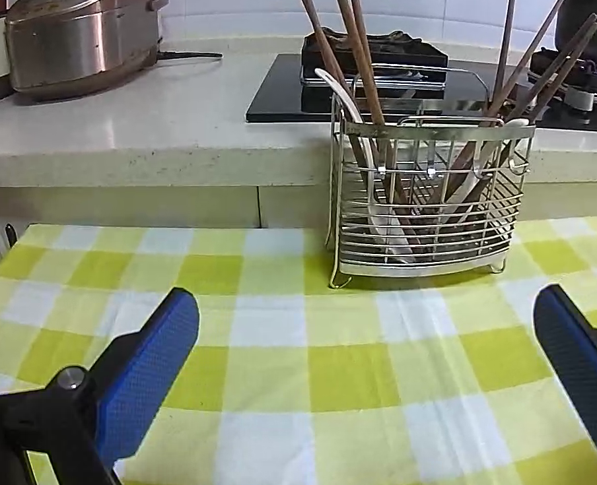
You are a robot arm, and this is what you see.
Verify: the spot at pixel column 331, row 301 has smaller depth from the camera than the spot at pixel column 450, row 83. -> Yes
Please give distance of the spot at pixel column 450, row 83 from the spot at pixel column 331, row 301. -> 437 millimeters
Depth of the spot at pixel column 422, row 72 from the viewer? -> 529 millimeters
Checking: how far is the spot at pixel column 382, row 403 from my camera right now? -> 248 millimeters
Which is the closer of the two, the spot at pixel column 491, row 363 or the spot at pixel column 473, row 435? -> The spot at pixel column 473, row 435
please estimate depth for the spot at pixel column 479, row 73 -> 664 millimeters
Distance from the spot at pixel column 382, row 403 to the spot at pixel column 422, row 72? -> 465 millimeters
